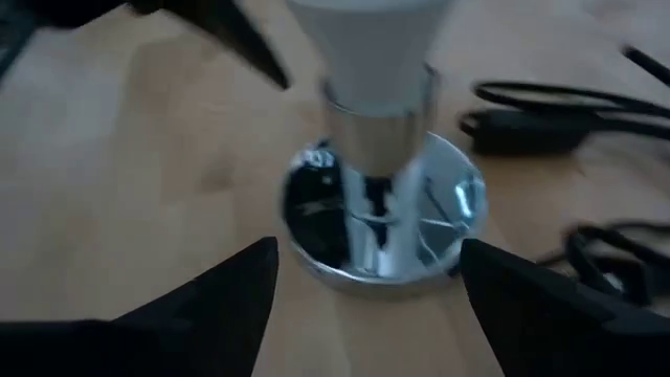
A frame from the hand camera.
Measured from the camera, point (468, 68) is 0.25 m away.
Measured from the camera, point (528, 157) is 0.19 m away.
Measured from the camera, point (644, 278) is 0.13 m away.
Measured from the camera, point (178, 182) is 0.20 m away.
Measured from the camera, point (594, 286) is 0.13 m away.
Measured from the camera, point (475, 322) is 0.13 m away.
